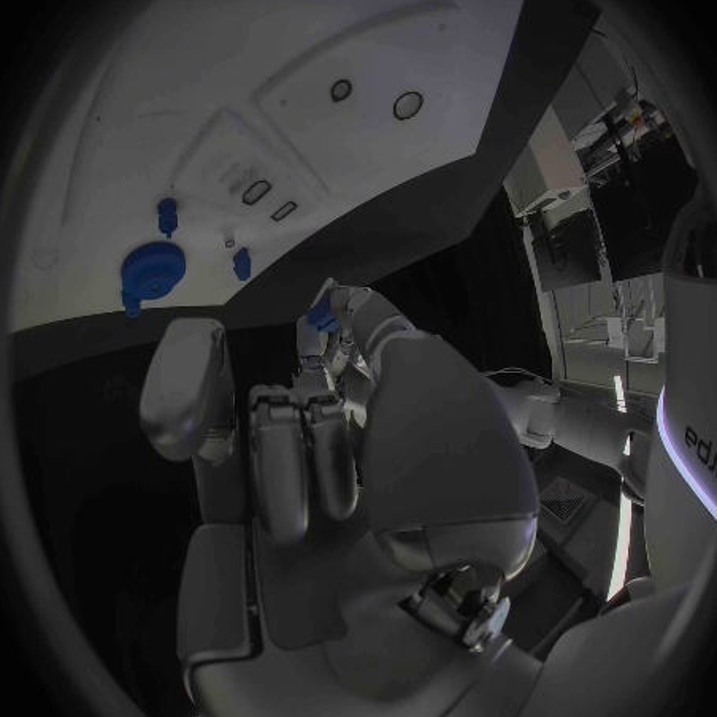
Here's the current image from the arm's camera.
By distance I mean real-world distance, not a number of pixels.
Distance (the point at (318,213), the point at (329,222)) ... 33 mm
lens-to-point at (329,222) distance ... 239 mm
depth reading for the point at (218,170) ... 97 mm
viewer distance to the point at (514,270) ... 1120 mm
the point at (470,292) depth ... 1216 mm
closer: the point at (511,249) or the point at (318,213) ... the point at (318,213)
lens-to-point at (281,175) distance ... 130 mm
